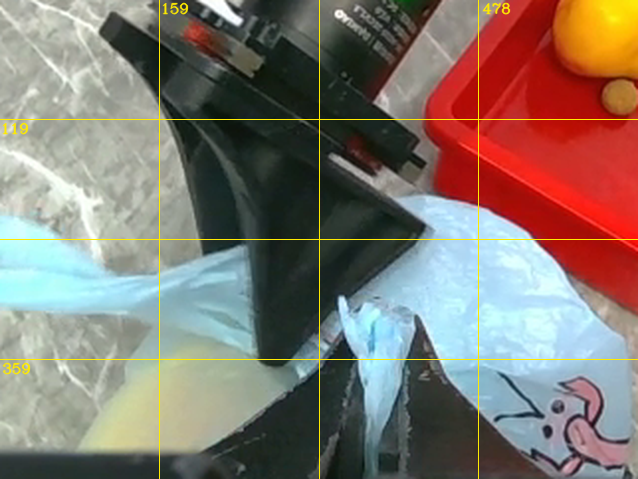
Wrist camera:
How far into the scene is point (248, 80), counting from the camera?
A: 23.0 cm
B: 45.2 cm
A
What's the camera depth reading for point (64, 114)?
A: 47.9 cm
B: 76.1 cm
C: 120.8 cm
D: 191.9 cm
A
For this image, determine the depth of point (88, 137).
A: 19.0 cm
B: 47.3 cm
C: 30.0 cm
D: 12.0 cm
B
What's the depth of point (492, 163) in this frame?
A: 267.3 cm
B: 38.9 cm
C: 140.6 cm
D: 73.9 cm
B
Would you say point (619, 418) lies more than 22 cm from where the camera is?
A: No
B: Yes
B
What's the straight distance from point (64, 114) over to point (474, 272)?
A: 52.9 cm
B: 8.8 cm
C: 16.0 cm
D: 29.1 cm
D
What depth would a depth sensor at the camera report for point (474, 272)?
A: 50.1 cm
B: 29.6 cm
B
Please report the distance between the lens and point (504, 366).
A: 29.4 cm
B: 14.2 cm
A
